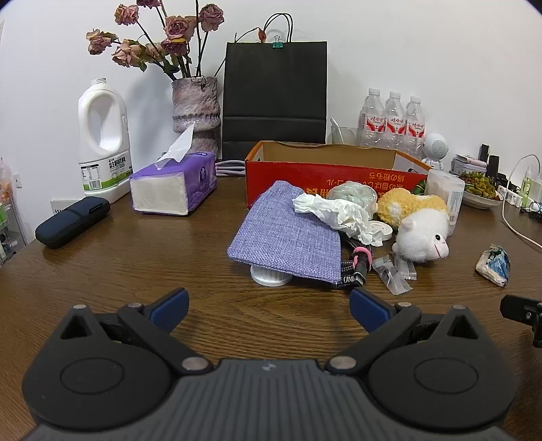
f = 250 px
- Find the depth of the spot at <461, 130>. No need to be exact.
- 60 centimeters
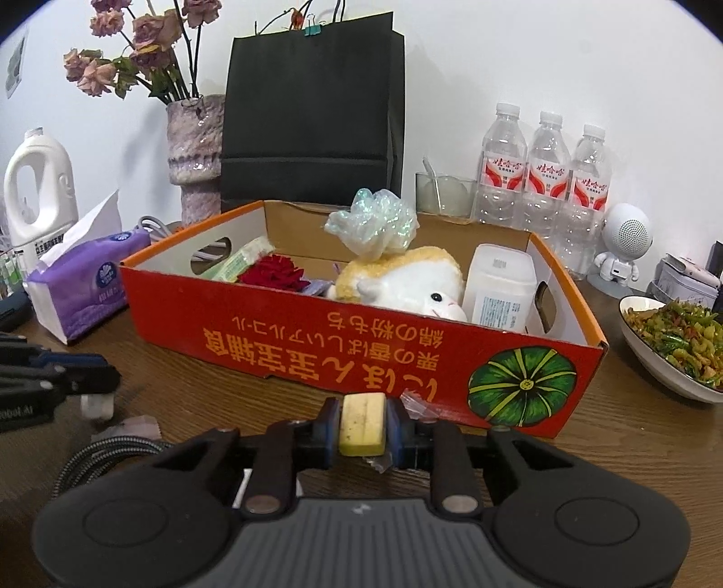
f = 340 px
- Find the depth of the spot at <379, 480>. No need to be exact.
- 16 centimeters
